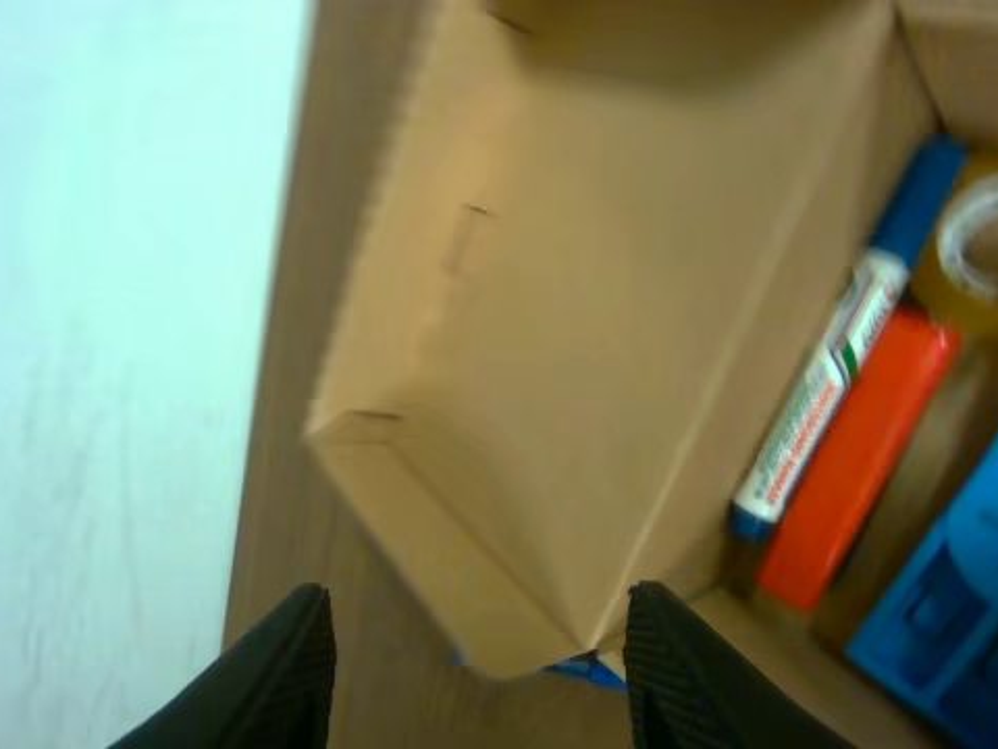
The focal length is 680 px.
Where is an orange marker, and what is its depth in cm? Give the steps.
Position in the image: (913, 352)
Endpoints: (778, 598), (930, 321)
Span in the image = √((930 - 778)² + (598 - 321)²) = 316 px
True span ≈ 10.3 cm
Distance from the camera = focal length × true span / span in the image = 680 × 10.3 / 316 = 22.2 cm
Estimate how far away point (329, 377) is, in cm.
27.4
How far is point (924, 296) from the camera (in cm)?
21.9
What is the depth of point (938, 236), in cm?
21.5
